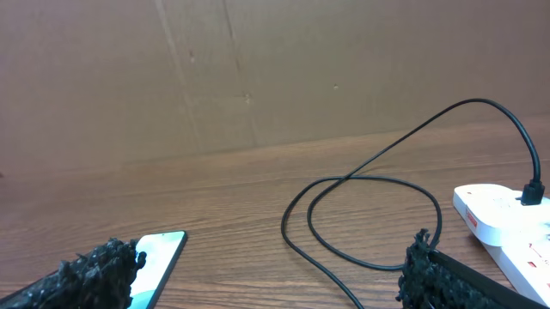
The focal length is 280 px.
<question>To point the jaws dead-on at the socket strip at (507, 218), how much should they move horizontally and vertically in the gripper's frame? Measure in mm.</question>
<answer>right 217 millimeters, down 90 millimeters</answer>
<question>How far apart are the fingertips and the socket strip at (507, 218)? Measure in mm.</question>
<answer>273 millimeters</answer>
